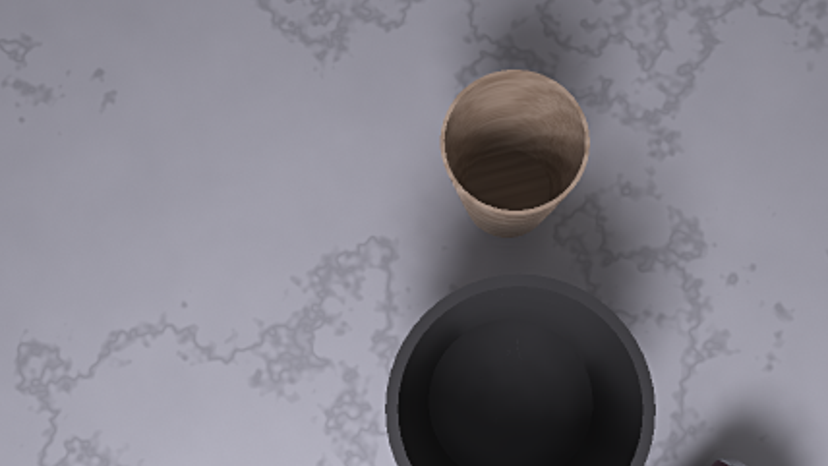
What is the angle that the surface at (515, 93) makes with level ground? 85 degrees
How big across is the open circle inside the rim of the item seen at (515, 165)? 2.2 inches
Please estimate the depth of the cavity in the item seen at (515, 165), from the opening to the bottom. 3.0 inches
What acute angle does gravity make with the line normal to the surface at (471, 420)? 0 degrees
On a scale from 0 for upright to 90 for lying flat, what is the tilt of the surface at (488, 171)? 89 degrees
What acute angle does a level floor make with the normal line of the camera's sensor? 78 degrees
